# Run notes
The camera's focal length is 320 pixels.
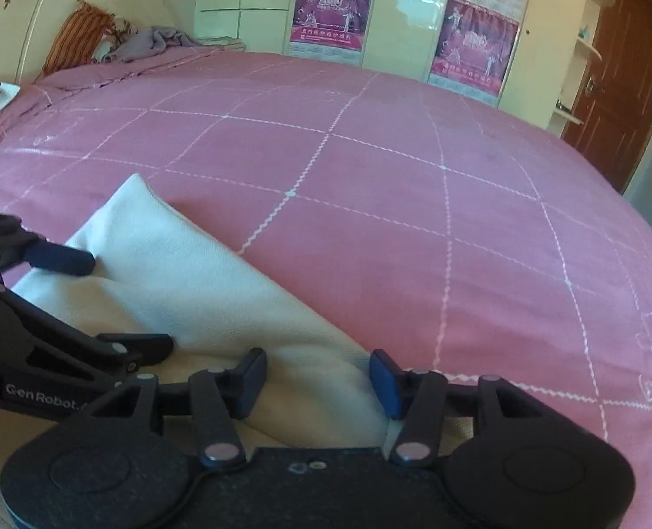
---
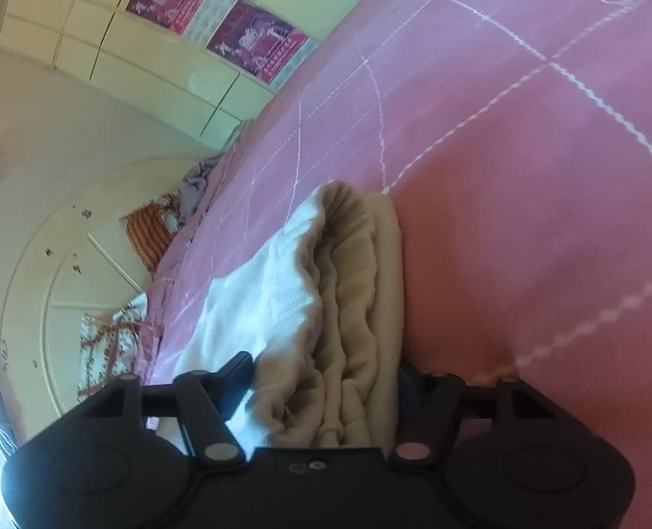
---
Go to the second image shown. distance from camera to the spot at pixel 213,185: 53 inches
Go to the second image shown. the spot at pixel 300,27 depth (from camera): 56 inches
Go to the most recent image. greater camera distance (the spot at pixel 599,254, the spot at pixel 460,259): The spot at pixel 460,259
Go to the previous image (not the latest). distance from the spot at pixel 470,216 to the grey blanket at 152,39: 49 inches
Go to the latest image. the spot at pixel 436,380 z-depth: 4 inches
